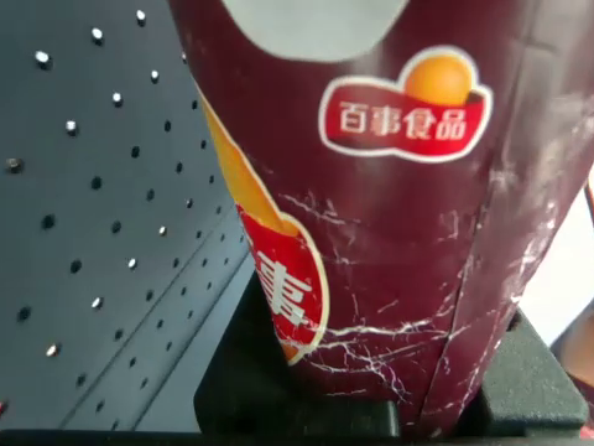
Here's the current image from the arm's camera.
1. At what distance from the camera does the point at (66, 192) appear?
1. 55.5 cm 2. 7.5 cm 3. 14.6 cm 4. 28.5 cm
3.
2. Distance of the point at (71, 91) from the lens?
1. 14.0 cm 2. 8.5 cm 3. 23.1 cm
1.
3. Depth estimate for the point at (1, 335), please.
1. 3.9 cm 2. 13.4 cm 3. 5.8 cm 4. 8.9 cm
2.
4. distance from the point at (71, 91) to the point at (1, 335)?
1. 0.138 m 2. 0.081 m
2.
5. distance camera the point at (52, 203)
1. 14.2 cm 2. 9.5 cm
1.
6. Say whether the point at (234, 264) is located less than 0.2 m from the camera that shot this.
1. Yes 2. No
2.
